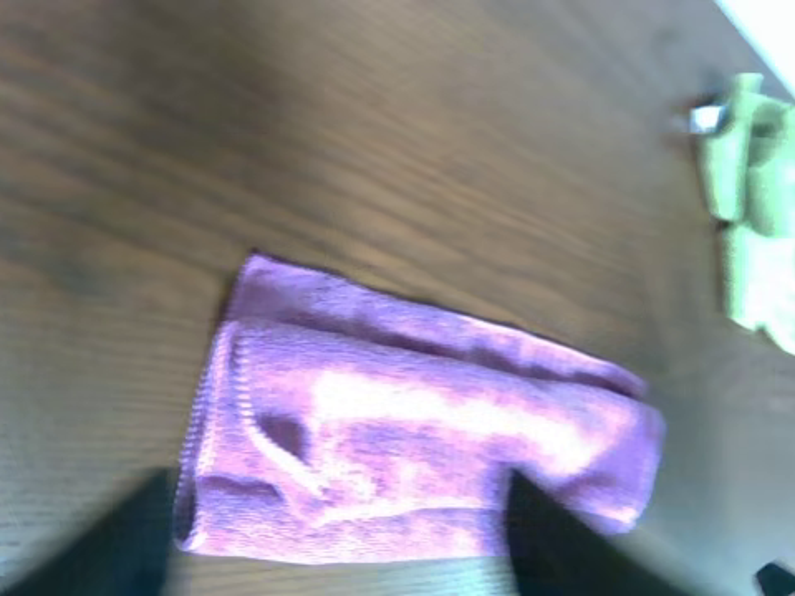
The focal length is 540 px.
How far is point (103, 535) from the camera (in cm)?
6.9
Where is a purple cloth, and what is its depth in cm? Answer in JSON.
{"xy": [381, 399], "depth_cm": 22.7}
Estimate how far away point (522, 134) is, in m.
0.31
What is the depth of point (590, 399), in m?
0.31
